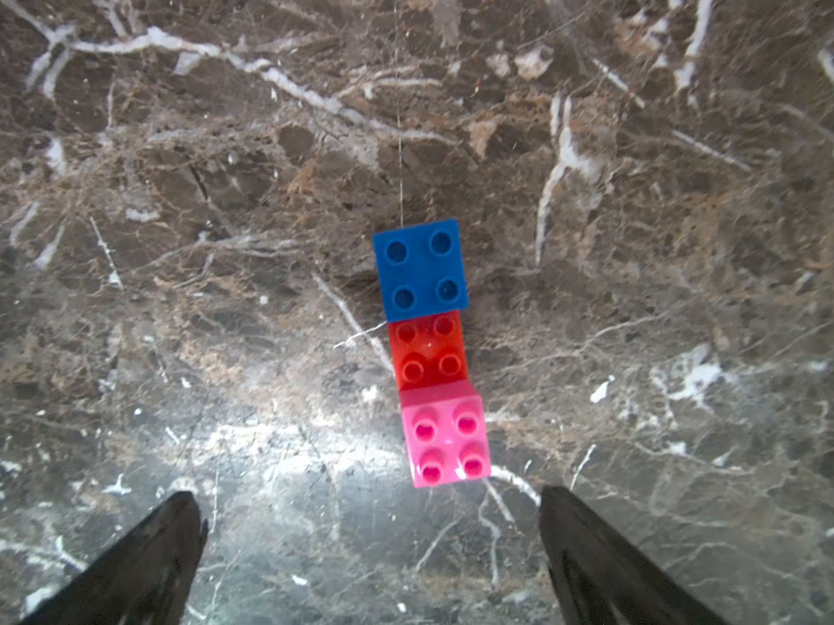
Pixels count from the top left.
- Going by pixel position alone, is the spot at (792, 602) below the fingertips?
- Yes
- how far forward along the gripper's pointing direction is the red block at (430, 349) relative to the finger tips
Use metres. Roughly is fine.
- 0.07 metres
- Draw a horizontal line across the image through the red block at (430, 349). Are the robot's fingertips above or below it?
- Below
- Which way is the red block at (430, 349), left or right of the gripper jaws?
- Right
